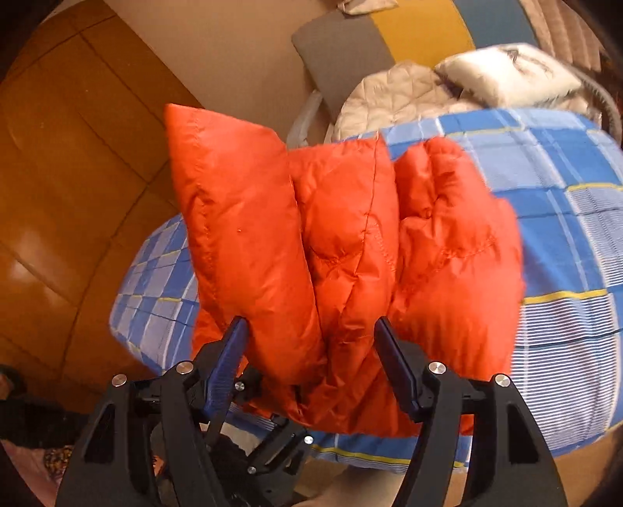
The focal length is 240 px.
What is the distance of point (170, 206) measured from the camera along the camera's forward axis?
119.9cm

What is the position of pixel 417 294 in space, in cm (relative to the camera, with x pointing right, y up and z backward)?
(6.5, -2.1, -13.8)

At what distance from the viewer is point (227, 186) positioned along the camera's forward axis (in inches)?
4.28

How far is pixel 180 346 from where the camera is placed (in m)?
0.381

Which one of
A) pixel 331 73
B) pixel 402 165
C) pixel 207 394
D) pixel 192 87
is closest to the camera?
pixel 207 394

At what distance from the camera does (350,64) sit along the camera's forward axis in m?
0.741

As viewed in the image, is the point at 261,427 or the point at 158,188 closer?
the point at 261,427

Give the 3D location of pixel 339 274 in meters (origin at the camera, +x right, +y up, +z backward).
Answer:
(0.016, -0.008, -0.138)

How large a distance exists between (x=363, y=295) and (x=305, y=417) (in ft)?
0.301

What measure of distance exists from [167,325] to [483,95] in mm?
985

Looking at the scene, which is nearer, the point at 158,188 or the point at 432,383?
the point at 432,383

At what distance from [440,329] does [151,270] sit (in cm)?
84.6

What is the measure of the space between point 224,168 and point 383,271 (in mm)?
103

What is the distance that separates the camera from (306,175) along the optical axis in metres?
0.162

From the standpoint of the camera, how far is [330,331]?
13.4 cm

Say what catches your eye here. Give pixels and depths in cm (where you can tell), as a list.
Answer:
- white pillow [510,74]
- pale quilted cover [396,93]: 64.5 cm

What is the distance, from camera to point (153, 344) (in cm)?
43.5

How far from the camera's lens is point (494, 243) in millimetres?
123
